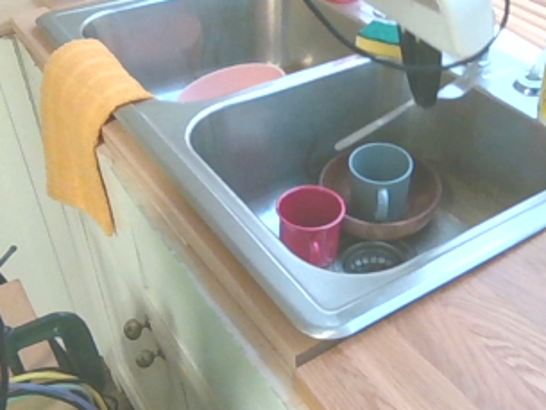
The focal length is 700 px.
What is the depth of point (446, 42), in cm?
63.3
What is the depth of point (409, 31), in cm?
70.9
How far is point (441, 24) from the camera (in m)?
0.629
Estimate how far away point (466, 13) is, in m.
0.602
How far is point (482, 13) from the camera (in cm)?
60.9
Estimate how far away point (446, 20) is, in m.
0.609
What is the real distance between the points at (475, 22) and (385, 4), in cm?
13.3
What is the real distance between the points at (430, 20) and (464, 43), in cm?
4.7
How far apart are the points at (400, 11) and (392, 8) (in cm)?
1.4
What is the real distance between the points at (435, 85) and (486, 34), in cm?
12.7
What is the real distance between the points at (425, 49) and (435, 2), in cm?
7.8
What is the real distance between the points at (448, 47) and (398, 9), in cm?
8.7
